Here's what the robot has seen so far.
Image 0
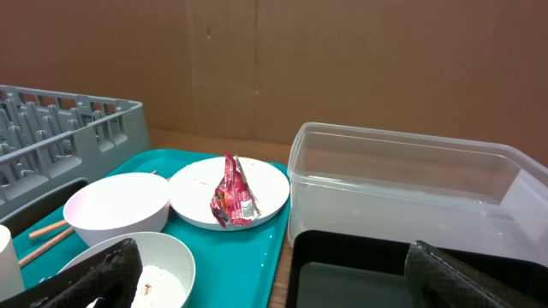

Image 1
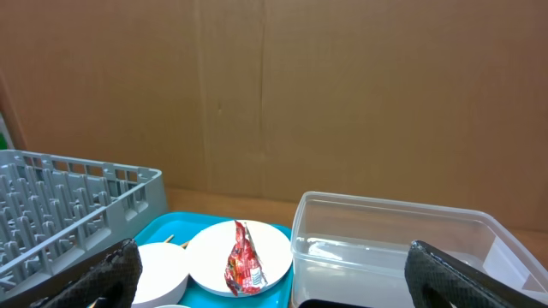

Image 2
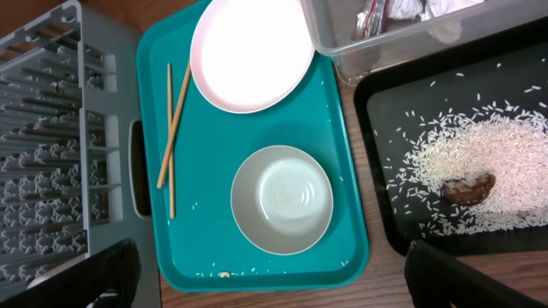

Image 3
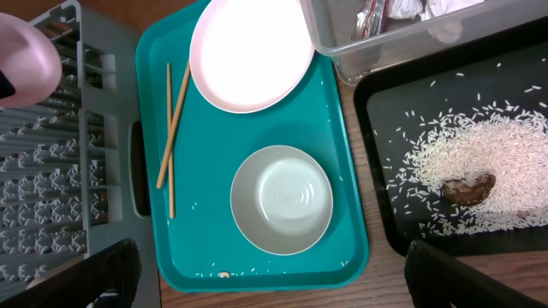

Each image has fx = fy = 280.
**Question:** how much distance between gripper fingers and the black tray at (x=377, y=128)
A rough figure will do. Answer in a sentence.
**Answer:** That's about 25cm.

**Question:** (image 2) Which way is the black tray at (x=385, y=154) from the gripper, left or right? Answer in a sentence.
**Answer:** For the black tray at (x=385, y=154), it's right.

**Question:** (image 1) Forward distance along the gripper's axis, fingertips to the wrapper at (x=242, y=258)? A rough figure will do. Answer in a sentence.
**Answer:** It's 26cm.

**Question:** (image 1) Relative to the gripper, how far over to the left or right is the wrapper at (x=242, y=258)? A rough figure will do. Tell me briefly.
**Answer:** 5cm to the left, roughly.

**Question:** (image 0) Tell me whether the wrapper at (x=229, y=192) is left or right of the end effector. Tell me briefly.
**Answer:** Left, I think.

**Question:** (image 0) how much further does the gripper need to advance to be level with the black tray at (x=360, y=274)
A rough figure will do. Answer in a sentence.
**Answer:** It's 15cm.

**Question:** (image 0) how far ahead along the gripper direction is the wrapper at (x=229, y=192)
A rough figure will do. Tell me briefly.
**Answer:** Approximately 25cm.

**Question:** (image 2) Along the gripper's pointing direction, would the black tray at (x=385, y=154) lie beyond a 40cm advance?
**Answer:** nope

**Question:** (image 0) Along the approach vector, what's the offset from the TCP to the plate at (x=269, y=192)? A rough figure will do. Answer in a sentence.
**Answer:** The plate at (x=269, y=192) is 30cm ahead.

